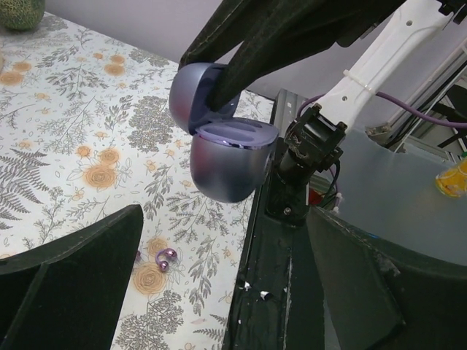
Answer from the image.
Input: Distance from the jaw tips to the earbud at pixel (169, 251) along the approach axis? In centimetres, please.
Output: 8cm ahead.
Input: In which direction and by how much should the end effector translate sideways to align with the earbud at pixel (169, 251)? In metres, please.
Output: Just about 0.07m left.
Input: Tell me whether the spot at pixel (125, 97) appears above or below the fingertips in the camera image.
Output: In the camera image, the spot at pixel (125, 97) is above the fingertips.
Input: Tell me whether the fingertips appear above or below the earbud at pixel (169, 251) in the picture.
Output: The fingertips appear above the earbud at pixel (169, 251) in the picture.
